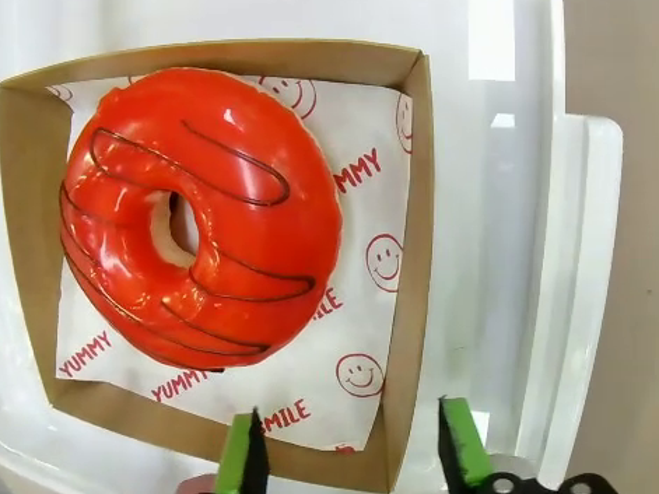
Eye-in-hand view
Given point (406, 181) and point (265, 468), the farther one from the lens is point (406, 181).
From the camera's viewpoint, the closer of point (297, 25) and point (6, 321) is point (297, 25).
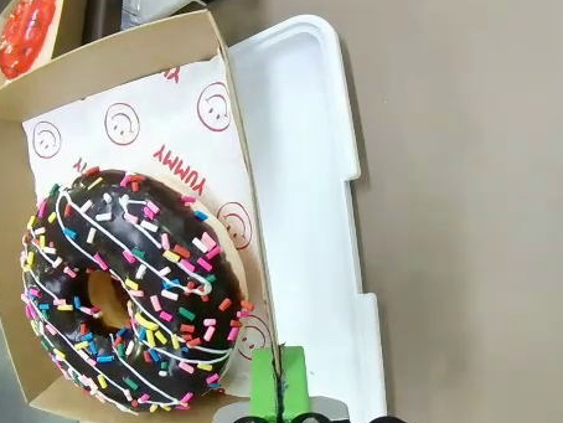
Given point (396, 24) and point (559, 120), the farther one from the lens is point (396, 24).
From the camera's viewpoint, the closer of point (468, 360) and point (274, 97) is point (468, 360).
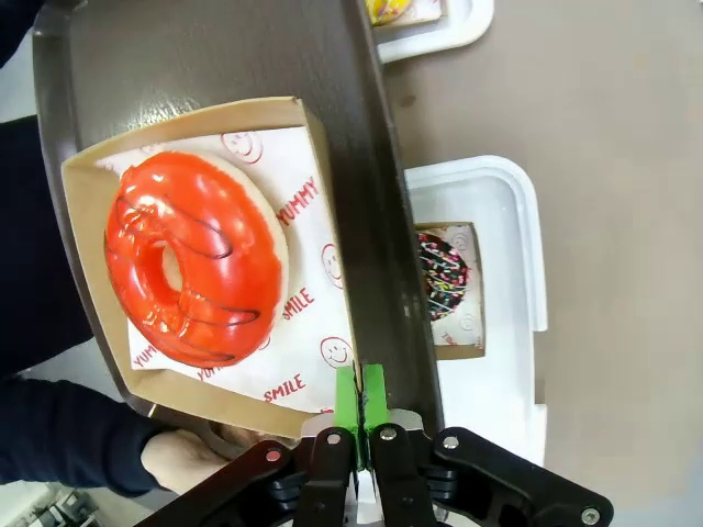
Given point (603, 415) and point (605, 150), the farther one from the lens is point (603, 415).
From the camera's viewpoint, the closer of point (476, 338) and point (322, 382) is point (322, 382).
